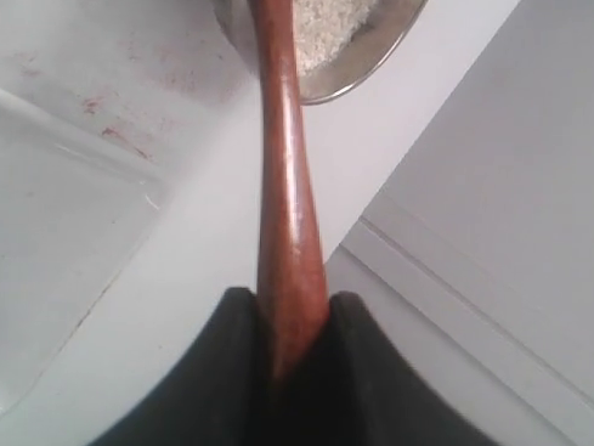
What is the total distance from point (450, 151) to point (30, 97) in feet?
2.723

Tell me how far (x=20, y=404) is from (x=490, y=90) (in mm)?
860

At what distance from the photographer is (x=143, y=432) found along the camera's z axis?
0.072 meters

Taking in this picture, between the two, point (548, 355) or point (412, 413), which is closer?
point (412, 413)

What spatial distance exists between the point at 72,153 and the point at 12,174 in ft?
0.097

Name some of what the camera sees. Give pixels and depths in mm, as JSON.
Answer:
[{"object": "spoon", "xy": [282, 152], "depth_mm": 113}, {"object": "bowl", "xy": [397, 18], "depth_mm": 340}]

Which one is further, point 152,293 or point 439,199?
point 439,199

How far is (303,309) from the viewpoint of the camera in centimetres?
10.7

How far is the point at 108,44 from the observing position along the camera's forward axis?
0.900 feet

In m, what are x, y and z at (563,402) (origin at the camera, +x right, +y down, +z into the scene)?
(0.380, 0.256, 0.874)

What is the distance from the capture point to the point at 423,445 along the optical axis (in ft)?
0.236

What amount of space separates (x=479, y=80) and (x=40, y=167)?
86.8cm

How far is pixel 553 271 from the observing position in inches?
35.66

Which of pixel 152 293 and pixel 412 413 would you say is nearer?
pixel 412 413

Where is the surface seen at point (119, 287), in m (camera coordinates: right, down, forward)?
(-0.112, 0.041, 0.383)

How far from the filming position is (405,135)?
589 mm

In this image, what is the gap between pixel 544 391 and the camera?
0.886m

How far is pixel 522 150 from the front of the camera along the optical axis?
95.3cm
